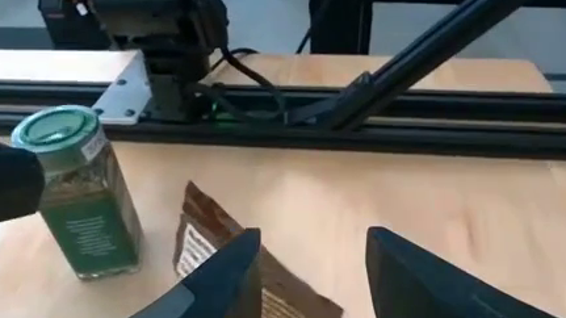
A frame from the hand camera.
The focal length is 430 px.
* **fingertips to the packet at pixel (300, 316):** 4 centimeters
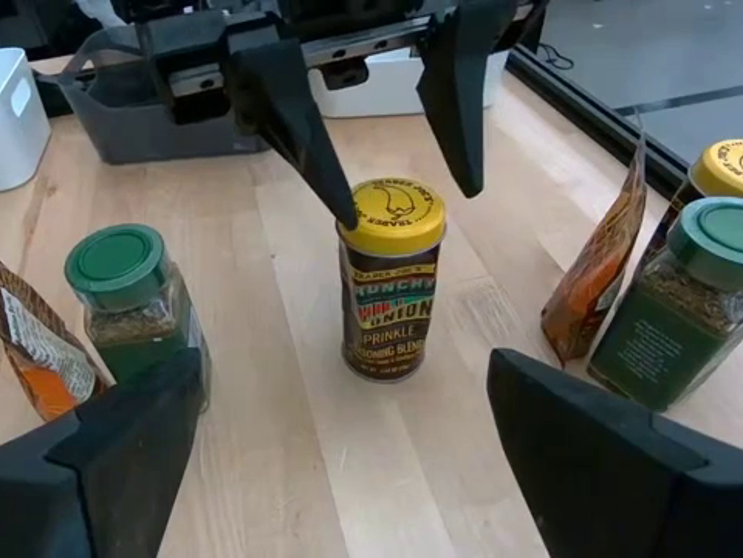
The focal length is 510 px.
* **fingertips to the lid at pixel (400, 230):** 12 centimeters
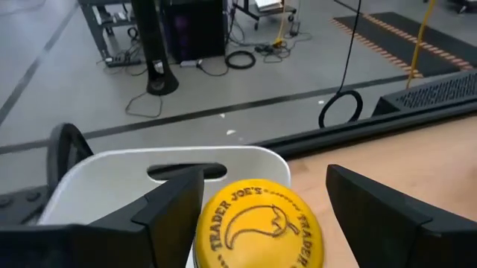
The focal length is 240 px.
* **fingertips to the yellow lid:** 3 centimeters
